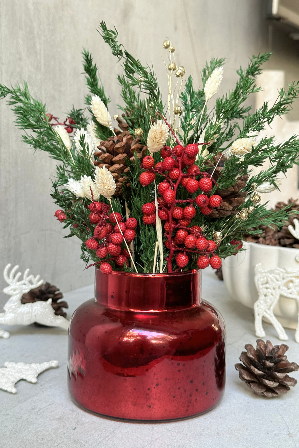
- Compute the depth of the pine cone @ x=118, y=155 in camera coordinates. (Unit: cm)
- Around 58.6 cm.
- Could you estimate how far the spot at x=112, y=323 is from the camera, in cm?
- Somewhere near 58.7 cm.
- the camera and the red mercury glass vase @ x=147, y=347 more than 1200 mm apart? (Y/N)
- N
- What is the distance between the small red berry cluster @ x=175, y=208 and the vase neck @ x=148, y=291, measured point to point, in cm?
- Looks like 7.9 cm.
